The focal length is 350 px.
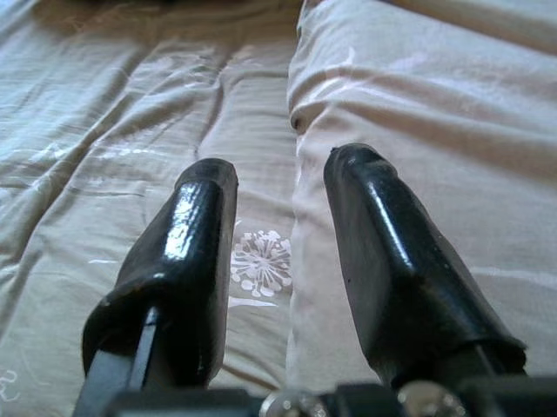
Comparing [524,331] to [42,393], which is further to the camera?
[42,393]

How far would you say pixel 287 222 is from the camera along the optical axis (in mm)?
324

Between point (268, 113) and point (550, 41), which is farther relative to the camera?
point (268, 113)

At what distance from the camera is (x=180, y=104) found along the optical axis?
1.530ft

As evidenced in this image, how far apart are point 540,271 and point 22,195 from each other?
47.0 centimetres

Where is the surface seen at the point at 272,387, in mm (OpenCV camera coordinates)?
(-4, 126, 242)

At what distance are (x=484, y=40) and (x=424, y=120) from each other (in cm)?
10.5

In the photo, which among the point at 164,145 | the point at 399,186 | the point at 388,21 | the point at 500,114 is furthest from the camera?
the point at 164,145

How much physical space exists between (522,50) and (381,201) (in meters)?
0.254

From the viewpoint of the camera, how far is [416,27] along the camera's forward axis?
11.36 inches

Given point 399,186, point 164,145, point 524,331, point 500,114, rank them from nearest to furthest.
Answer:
1. point 399,186
2. point 524,331
3. point 500,114
4. point 164,145

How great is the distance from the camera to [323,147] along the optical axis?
0.819 ft

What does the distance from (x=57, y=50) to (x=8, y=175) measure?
29.5cm

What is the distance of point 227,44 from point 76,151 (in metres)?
0.276

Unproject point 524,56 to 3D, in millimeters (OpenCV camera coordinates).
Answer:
(168, -103, 238)

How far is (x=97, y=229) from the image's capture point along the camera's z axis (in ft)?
1.158

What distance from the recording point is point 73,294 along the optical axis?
0.306 metres

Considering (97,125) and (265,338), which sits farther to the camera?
(97,125)

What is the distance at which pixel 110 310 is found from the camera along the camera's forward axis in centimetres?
6.8

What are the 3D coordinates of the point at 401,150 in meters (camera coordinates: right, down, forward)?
(0.075, -0.034, 0.212)

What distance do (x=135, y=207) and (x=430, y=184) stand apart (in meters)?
0.292

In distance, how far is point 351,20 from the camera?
31.8cm

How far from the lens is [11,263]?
0.339 metres
